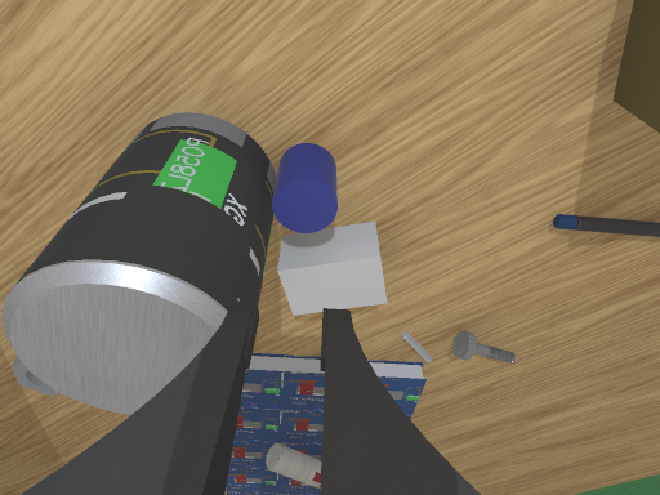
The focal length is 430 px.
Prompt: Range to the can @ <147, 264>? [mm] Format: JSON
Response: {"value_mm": 116}

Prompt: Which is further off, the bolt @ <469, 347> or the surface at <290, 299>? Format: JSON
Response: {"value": "bolt @ <469, 347>"}

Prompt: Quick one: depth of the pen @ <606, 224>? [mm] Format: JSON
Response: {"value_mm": 228}

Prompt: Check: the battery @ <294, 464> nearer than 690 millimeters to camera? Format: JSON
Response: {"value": true}

